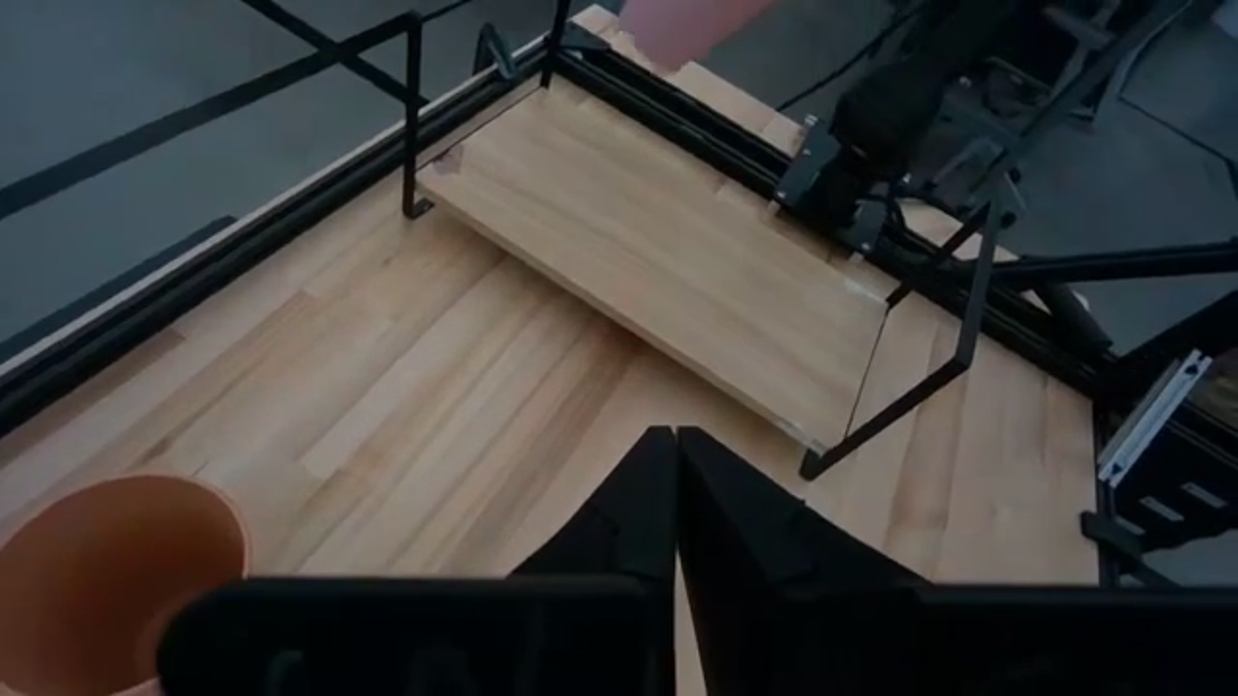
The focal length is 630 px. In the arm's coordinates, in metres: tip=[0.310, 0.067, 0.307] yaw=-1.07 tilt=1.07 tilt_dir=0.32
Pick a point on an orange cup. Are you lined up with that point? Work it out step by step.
Orange cup: at (117, 579)
Going straight down, the gripper lands: below the picture
Offset right in the picture ~ -0.168 m
Offset up in the picture ~ 0.043 m
Picture right, in the arm's axes = (cos(yaw), sin(yaw)) = (cos(-1.07), sin(-1.07)) = (0.480, -0.877)
Picture up, in the arm's axes = (-sin(yaw), cos(yaw)) = (0.877, 0.480)
Move = offset right * picture right + offset up * picture up = -0.168 * (0.480, -0.877) + 0.043 * (0.877, 0.480) = (-0.043, 0.168) m
New position = tip + move = (0.310, 0.067) + (-0.043, 0.168) = (0.267, 0.235) m
Length of the move = sqrt((-0.043)**2 + 0.168**2) = 0.173 m
Lined up (within 0.02 m)? 0.173 >= 0.02, so no
